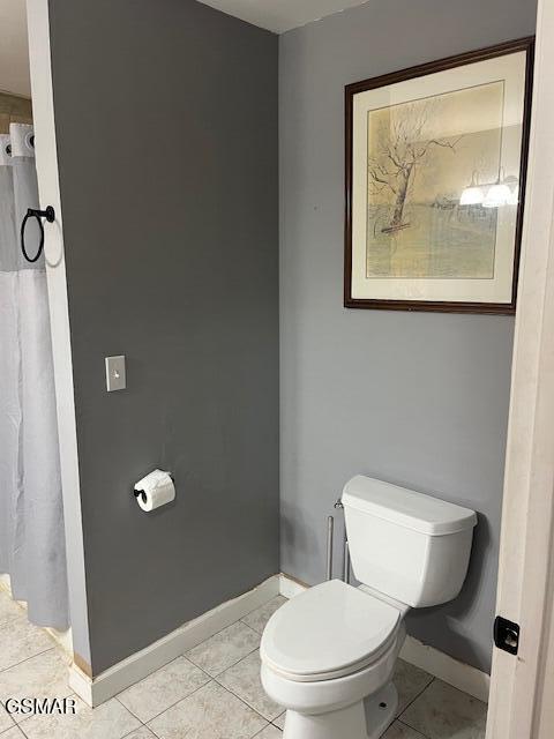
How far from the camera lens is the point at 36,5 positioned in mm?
1618

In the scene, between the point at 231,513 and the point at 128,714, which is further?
the point at 231,513

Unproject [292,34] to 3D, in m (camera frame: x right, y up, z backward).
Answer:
(0.06, 1.29, -2.18)

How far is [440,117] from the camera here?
5.94ft

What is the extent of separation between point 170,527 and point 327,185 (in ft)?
4.67

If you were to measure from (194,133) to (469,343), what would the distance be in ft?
3.93

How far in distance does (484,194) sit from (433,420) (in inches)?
29.8

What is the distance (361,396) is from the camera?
7.11 ft

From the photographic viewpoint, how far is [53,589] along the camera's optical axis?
2111mm

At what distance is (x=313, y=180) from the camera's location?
7.22 feet

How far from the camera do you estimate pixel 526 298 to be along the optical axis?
0.78 m

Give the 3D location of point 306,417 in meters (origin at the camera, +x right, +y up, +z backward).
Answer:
(0.12, -0.20, -2.38)

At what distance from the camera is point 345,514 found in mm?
2037

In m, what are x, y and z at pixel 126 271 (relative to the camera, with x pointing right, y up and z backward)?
(-0.50, 0.32, -1.86)

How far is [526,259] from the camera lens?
77 centimetres

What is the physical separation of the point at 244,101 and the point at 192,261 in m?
0.66

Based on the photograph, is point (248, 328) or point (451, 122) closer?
point (451, 122)

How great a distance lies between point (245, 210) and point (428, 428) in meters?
1.08

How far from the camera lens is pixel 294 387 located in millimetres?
2406

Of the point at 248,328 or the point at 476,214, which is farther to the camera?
the point at 248,328

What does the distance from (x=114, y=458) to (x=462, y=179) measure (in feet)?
4.77
